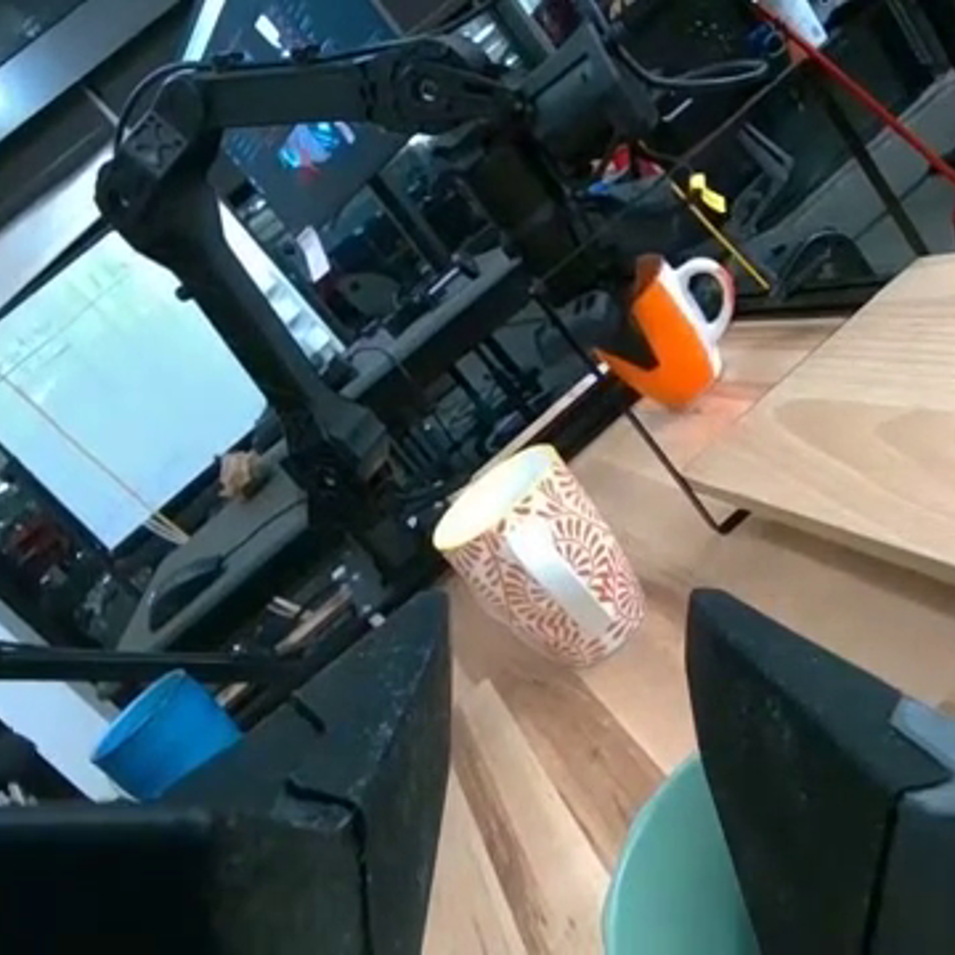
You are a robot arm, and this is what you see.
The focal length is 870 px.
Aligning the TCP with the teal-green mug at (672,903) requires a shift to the right.
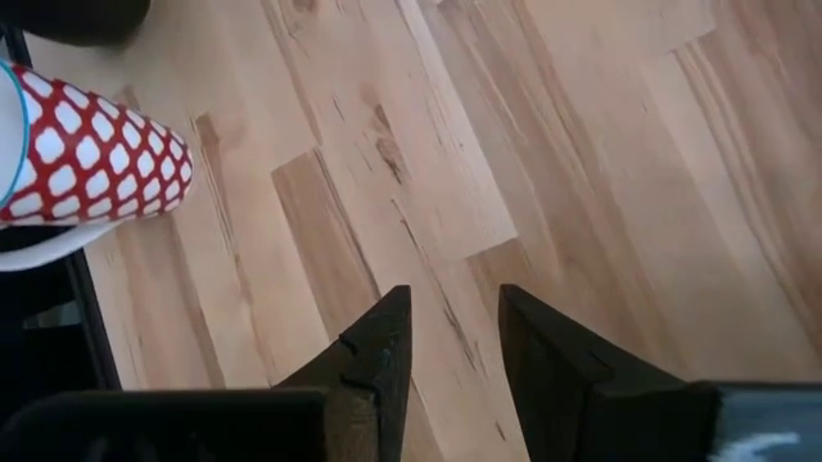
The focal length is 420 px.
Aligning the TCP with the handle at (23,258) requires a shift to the left.
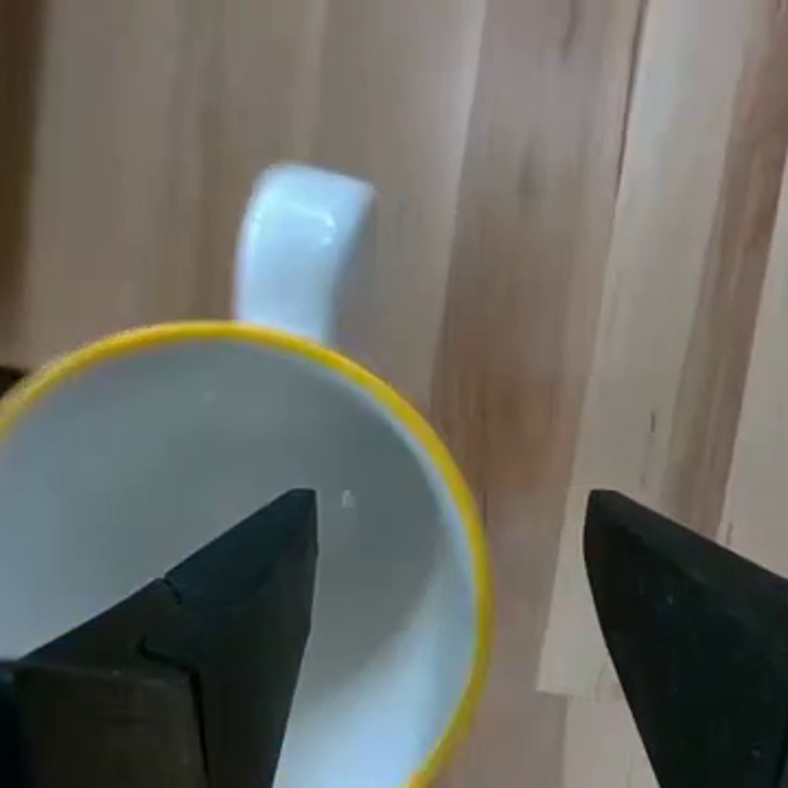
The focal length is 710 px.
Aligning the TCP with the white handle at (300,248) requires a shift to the left.
